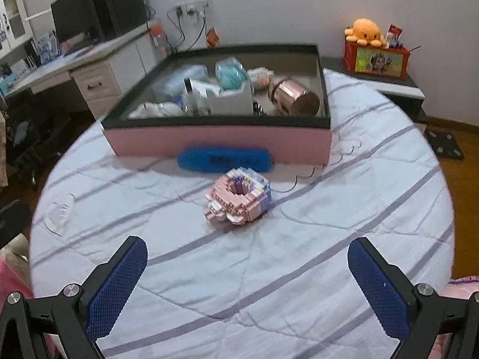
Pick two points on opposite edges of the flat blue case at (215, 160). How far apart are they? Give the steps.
Real span: about 10.5 cm
Opposite edges: (177, 160), (271, 160)
Apparent span = 271 - 177 = 94 px
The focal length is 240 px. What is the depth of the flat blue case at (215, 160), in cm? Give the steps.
Depth = focal length * real span / apparent span = 240 * 10.5 / 94 = 26.8 cm
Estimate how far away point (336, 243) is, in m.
0.18
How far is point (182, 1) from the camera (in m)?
1.12
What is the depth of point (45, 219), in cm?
23.7
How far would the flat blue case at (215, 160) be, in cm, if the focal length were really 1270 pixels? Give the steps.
Depth = focal length * real span / apparent span = 1270 * 10.5 / 94 = 141.9 cm
